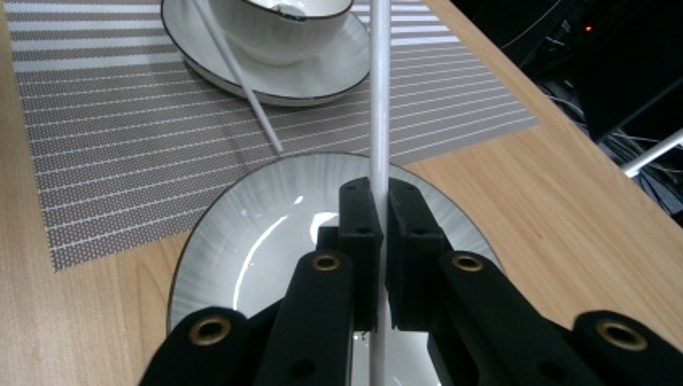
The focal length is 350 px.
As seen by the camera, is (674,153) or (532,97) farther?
(674,153)

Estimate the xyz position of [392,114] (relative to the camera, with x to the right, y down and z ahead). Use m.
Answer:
(0.048, -0.072, 0.326)

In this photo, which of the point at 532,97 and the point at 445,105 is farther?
the point at 532,97

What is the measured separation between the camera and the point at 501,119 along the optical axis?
377mm

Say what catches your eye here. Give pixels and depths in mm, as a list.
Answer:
- thin white chopstick [380, 89]: 89 mm
- saucer [321, 78]: 312 mm
- striped placemat [121, 135]: 230 mm
- white ribbed plate [256, 225]: 199 mm

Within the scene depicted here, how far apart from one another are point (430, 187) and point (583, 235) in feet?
0.611

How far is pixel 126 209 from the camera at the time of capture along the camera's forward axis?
0.204m

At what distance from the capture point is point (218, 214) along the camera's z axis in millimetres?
178

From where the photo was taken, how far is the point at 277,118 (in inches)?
11.02

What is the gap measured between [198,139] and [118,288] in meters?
0.111

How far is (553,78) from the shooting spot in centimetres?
173.5

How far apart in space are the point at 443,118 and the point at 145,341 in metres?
0.303

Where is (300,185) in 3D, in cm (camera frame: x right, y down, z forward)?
(-2.5, -0.4, 21.5)

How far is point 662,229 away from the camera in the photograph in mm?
352

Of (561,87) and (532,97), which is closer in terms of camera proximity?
(532,97)

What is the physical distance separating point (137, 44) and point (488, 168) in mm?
320

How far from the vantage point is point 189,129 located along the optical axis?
24.8 centimetres

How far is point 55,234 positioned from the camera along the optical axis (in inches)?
7.28
